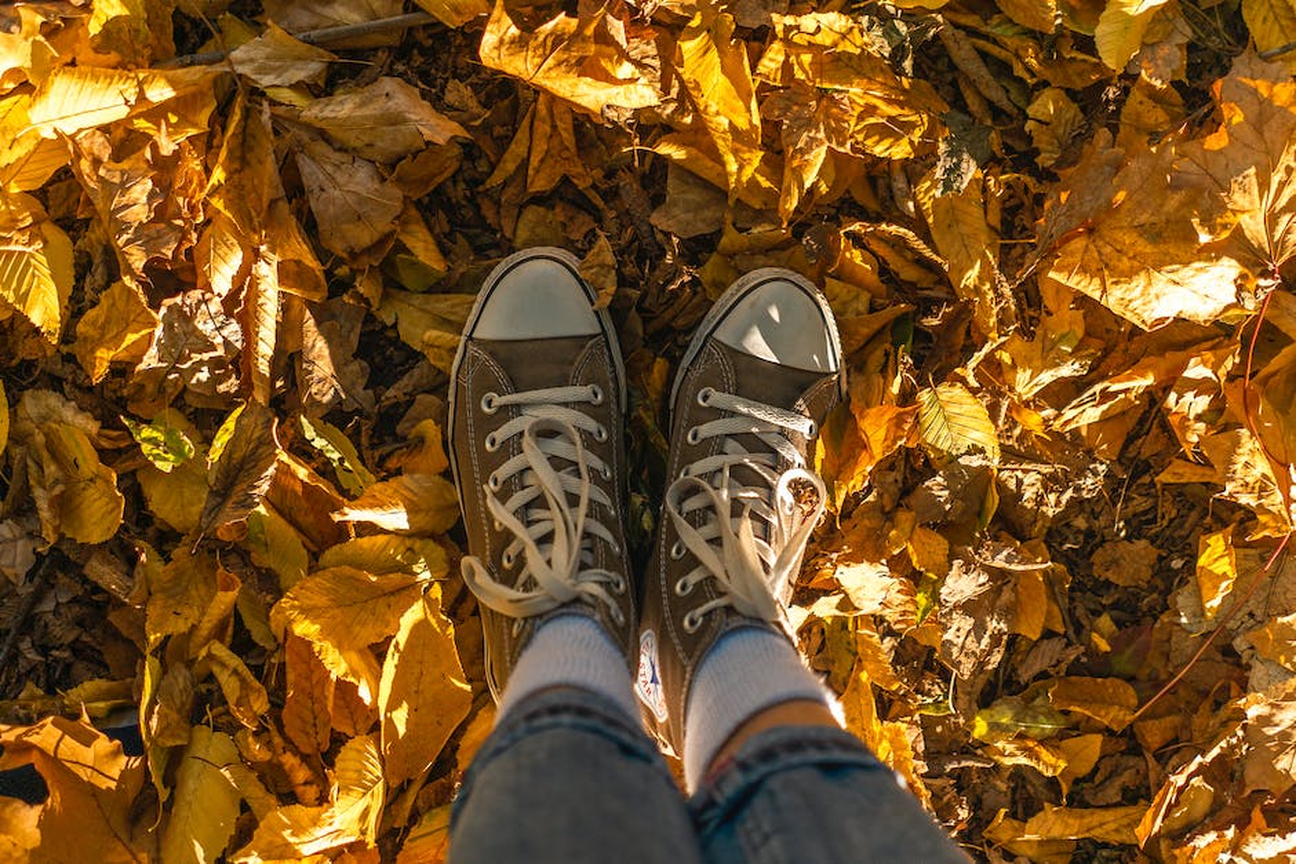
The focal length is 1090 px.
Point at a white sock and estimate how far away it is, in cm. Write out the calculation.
Position in the image: (741, 692)
Opposite edges: (684, 746), (790, 644)
Size in pixels = √((790 − 684)² + (746 − 644)²) = 147 px
True size ≈ 6.9 cm
Distance from the camera = focal length × true size ÷ size in pixels = 1090 × 6.9 ÷ 147 = 51.2 cm
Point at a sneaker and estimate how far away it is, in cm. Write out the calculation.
Position in the image: (738, 480)
Opposite edges: (667, 748), (792, 273)
Size in pixels = √((792 − 667)² + (748 − 273)²) = 491 px
True size ≈ 28.9 cm
Distance from the camera = focal length × true size ÷ size in pixels = 1090 × 28.9 ÷ 491 = 64.2 cm
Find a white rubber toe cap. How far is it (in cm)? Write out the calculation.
Position in the image: (535, 303)
Opposite edges: (481, 307), (589, 299)
Size in pixels = √((589 − 481)² + (307 − 299)²) = 108 px
True size ≈ 6.3 cm
Distance from the camera = focal length × true size ÷ size in pixels = 1090 × 6.3 ÷ 108 = 63.6 cm
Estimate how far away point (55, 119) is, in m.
0.563
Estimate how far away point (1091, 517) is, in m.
0.662
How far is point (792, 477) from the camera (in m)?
0.628
